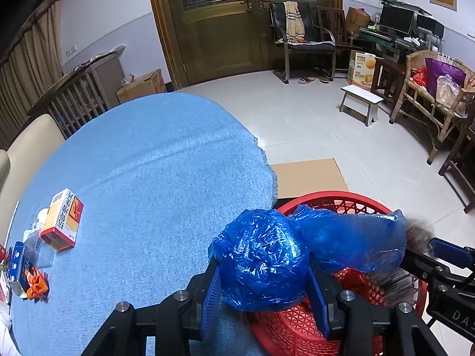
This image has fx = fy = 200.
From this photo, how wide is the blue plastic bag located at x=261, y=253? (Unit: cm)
Roughly 4.5 cm.
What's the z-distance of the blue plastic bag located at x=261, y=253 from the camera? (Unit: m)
The camera is 0.093 m from the blue plastic bag located at x=261, y=253.
